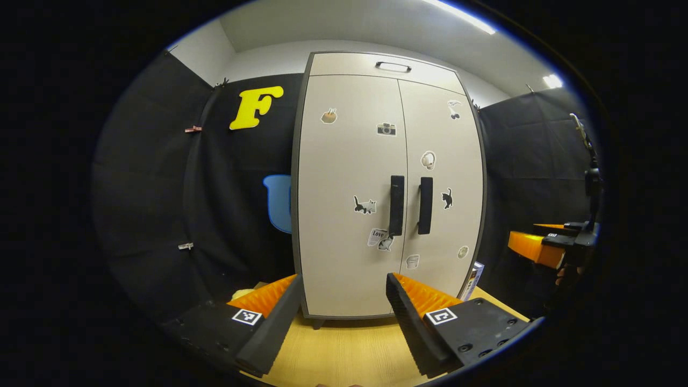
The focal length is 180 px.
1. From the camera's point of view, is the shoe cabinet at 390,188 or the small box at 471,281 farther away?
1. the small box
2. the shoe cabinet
1
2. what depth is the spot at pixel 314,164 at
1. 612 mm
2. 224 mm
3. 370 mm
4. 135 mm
3
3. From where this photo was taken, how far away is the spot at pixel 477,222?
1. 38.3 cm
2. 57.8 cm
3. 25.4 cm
1
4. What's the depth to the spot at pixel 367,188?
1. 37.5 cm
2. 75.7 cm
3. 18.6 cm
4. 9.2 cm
1
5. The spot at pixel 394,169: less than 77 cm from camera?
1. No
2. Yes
2
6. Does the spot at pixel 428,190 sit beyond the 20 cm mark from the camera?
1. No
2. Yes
2
